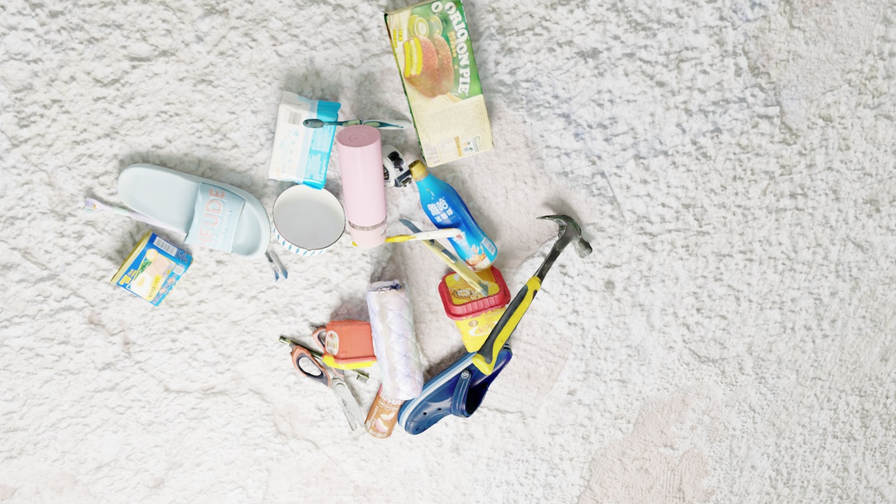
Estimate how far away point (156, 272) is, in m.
1.006
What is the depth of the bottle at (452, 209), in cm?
107.8
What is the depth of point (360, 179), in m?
0.971
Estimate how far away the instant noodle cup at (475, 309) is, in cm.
114.1
